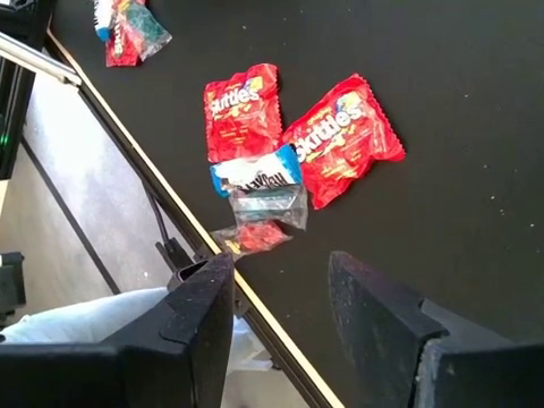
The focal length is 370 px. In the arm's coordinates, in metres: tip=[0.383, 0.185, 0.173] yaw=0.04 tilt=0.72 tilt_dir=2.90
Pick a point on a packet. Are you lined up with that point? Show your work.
Packet: at (341, 136)
Spot straight below the gripper: (439, 197)
Error right in the image ≈ -0.063 m
Error up in the image ≈ 0.040 m
Image right, in the arm's axes = (cos(yaw), sin(yaw)) = (cos(0.04), sin(0.04)) = (0.999, 0.040)
Image up, in the arm's axes = (-sin(yaw), cos(yaw)) = (-0.040, 0.999)
Move = error right · image right + error up · image up = -0.063 · (0.999, 0.040) + 0.040 · (-0.040, 0.999) = (-0.065, 0.037) m
New position = tip + move = (0.383, 0.185) + (-0.065, 0.037) = (0.318, 0.222) m
Length of the move = √((-0.065)² + 0.037²) = 0.075 m
Lined up (within 0.02 m)? 0.075 ≥ 0.02, so no
